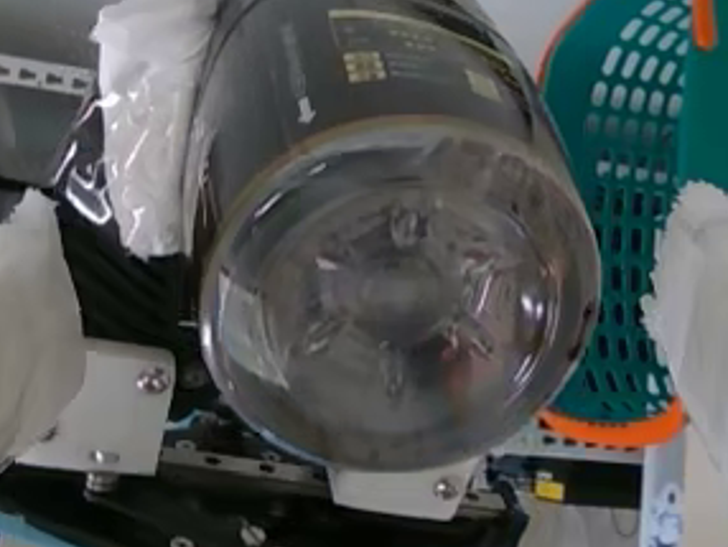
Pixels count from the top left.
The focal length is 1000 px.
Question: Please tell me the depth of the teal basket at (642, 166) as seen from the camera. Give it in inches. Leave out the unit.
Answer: 35.4

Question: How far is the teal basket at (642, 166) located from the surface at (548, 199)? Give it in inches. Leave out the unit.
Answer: 31.2

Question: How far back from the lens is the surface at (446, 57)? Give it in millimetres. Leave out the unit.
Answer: 160

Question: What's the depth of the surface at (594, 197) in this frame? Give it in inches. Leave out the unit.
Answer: 35.2

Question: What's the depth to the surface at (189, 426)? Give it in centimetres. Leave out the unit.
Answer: 27.3

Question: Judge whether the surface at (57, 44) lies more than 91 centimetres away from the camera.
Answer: Yes

